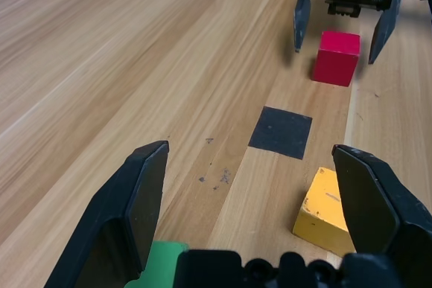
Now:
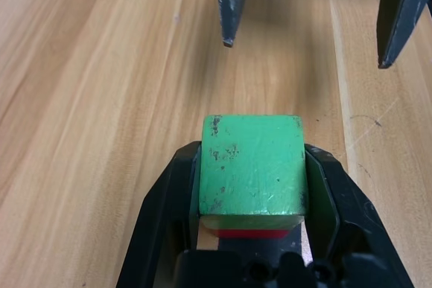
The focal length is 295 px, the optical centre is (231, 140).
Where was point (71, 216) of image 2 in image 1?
[168, 107]
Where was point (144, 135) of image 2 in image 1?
[219, 78]
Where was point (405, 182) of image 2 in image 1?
[387, 127]
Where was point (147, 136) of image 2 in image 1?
[221, 79]
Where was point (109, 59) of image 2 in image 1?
[206, 41]
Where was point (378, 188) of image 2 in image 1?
[366, 127]
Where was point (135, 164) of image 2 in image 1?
[211, 90]
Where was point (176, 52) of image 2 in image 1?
[248, 43]
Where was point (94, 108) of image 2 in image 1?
[191, 62]
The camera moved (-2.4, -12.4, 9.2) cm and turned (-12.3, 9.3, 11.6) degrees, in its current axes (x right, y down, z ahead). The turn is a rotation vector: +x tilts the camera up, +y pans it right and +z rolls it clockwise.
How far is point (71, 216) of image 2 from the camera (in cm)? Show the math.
Same point in image 1: (168, 107)
Lens distortion: small
With the camera's turn undone = (168, 107) rotated by (12.3, -9.3, -11.6) degrees = (99, 57)
Parallax in y = 57 − 216 = -159 px
Pixels from centre = 57 − 140 = -83 px
Depth = (focal length × move down − pixels from centre × move ahead) ÷ parallax = (295 × (-12.4) − (-83) × 9.2) ÷ (-159) = (-3658 − (-763.6)) ÷ (-159) = -2894.4 ÷ (-159) = 18.2 cm
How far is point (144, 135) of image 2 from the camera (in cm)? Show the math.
Same point in image 1: (219, 78)
Lens distortion: small
With the camera's turn undone = (219, 78) rotated by (12.3, -9.3, -11.6) degrees = (147, 15)
Parallax in y = 15 − 135 = -120 px
Pixels from centre = 15 − 140 = -125 px
Depth = (focal length × move down − pixels from centre × move ahead) ÷ parallax = (295 × (-12.4) − (-125) × 9.2) ÷ (-120) = (-3658 − (-1150)) ÷ (-120) = -2508 ÷ (-120) = 20.9 cm
